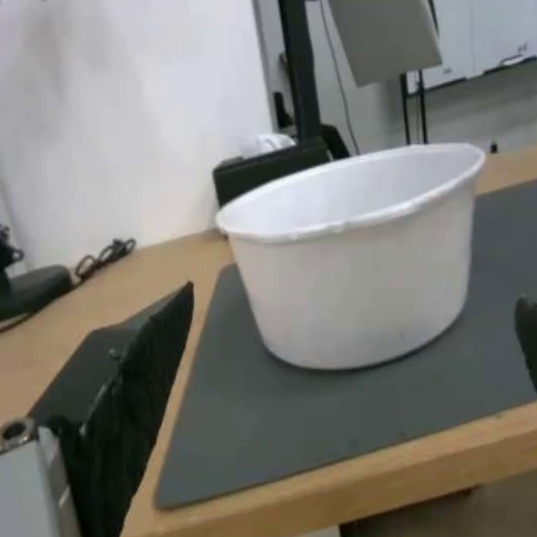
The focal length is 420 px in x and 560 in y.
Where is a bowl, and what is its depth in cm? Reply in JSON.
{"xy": [359, 258], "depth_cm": 27.8}
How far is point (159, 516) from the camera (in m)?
0.26
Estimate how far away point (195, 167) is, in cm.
83.3
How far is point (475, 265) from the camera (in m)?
0.41
